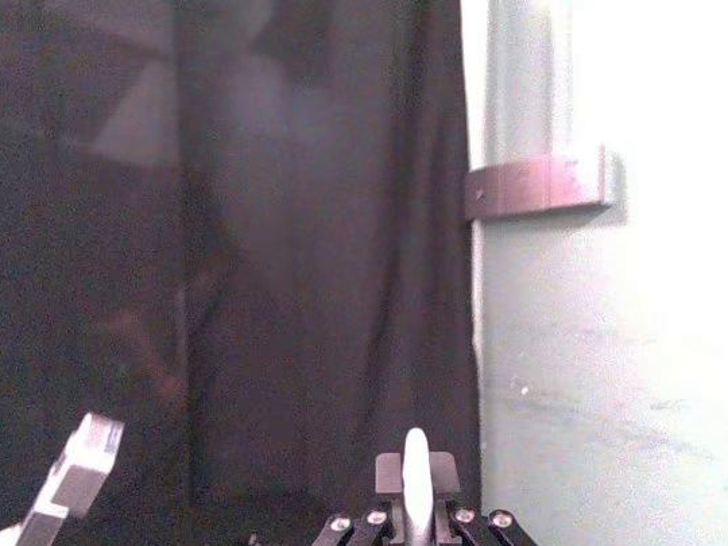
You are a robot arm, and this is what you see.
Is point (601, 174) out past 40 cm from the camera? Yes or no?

Yes

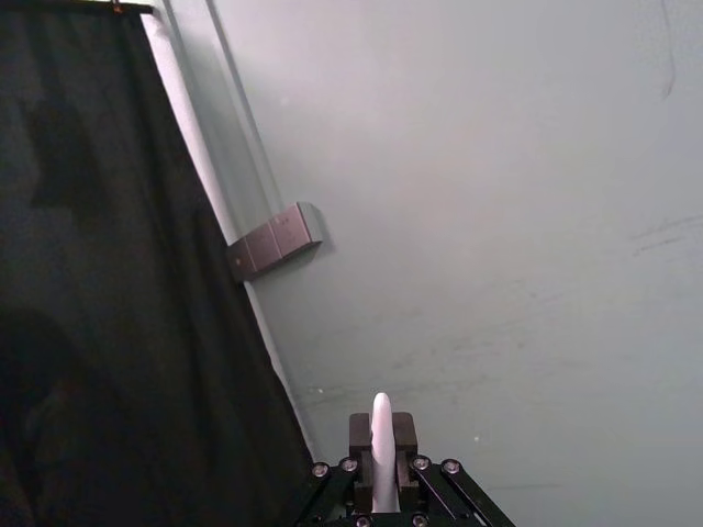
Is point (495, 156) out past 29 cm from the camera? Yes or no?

Yes

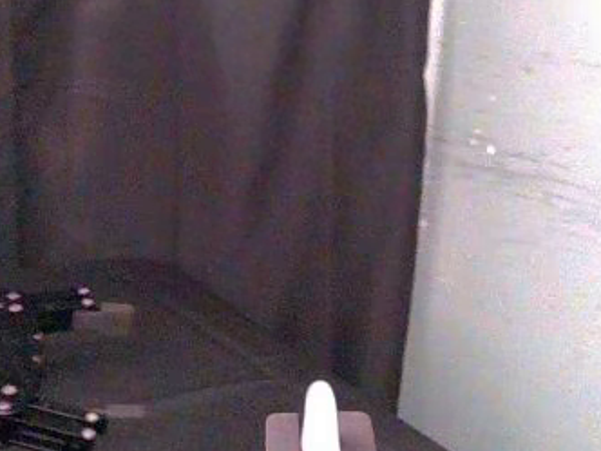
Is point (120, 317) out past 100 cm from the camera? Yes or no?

No

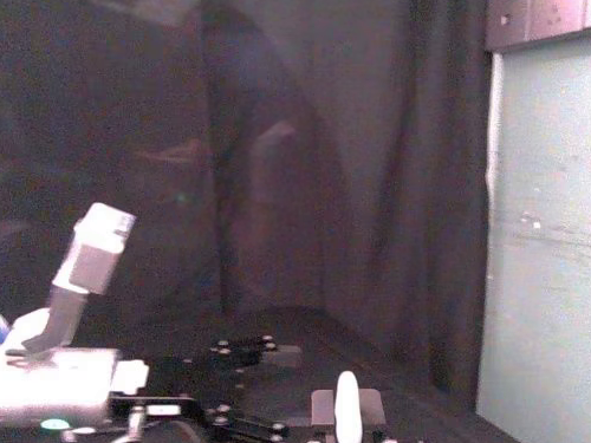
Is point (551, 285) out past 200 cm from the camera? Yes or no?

No

